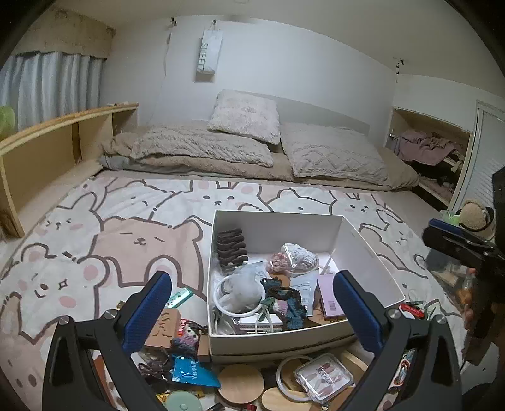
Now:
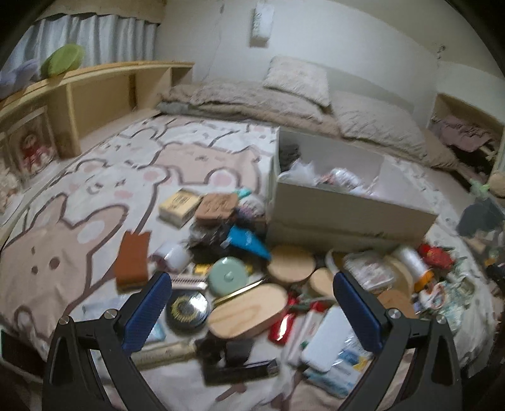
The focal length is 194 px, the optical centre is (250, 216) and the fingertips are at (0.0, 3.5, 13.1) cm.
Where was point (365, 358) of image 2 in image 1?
out of view
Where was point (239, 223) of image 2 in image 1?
[182, 354]
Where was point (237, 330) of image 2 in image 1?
out of view
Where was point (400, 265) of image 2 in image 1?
[357, 361]
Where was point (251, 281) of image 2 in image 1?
[205, 403]
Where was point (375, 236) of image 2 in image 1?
[329, 342]
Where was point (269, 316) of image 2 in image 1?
out of view
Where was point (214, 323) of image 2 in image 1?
out of view
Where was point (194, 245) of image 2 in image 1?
[146, 377]
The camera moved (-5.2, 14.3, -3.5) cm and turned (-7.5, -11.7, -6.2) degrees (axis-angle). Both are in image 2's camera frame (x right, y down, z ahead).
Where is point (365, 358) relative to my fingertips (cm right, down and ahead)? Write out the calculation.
Same point in image 1: out of view, so can't triangulate
Estimated depth ≈ 15.1 cm
Right of the camera ≈ 13.4 cm
Down from the camera ≈ 16.5 cm
Offset = (right, down, depth) − fingertips = (13.4, 16.5, 15.1) − (0.0, 3.5, 13.1) = (13.4, 13.0, 2.0) cm
If I closed now, would that point be between the fingertips? no
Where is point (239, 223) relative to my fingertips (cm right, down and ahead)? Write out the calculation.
Same point in image 1: (182, 354)
Lens distortion: too large to triangulate
Estimated depth ≈ 28.6 cm
Right of the camera = (x − centre x) × depth / focal length = (239 − 250) × 28.6 / 194 = -1.6 cm
Down from the camera = (y − centre y) × depth / focal length = (223 − 216) × 28.6 / 194 = 1.0 cm
Offset = (right, down, depth) − fingertips = (-1.6, 1.0, 28.6) − (0.0, 3.5, 13.1) = (-1.6, -2.5, 15.5) cm
If I closed now, would that point be between the fingertips? no
